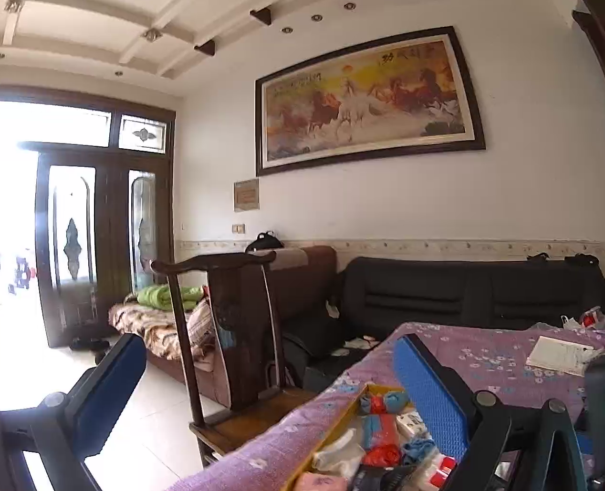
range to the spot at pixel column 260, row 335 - 1.5 m.
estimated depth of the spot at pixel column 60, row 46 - 1.6 m.
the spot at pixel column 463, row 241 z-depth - 1.7 m.
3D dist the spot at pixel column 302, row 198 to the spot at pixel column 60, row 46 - 2.9 m.
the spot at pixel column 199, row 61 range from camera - 2.6 m.
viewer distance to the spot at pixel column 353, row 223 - 2.2 m.
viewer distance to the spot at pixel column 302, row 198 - 2.4 m.
